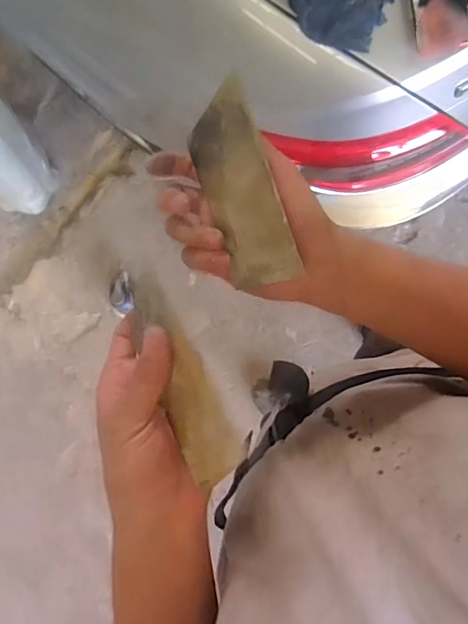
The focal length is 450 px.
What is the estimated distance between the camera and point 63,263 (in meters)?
1.667

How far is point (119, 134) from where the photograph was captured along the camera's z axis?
159.9cm

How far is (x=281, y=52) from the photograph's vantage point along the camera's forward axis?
2.206 feet

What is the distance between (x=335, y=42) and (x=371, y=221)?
0.484 meters

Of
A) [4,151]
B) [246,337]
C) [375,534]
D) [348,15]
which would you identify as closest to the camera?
[375,534]

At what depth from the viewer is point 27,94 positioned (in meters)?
1.703

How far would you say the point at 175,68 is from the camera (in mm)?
825

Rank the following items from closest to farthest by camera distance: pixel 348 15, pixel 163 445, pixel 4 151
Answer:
pixel 163 445
pixel 348 15
pixel 4 151

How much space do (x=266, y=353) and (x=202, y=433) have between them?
1.093 ft

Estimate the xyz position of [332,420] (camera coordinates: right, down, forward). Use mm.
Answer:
(82, 85, 385)

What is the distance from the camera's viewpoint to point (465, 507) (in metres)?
0.245

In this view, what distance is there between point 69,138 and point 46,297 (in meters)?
0.595

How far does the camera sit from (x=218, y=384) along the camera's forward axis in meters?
1.592

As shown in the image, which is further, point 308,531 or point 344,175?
point 344,175

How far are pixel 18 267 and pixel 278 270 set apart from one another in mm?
1611

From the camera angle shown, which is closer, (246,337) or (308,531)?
(308,531)

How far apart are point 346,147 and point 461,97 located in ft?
0.716

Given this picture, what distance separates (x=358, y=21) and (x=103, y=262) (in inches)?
50.60

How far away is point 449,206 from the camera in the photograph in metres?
1.418

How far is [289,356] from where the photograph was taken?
152.5cm

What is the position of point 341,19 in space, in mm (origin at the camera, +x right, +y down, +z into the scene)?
(137, -373, 515)

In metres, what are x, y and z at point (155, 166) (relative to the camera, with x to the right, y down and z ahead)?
(-0.060, -0.113, 0.336)
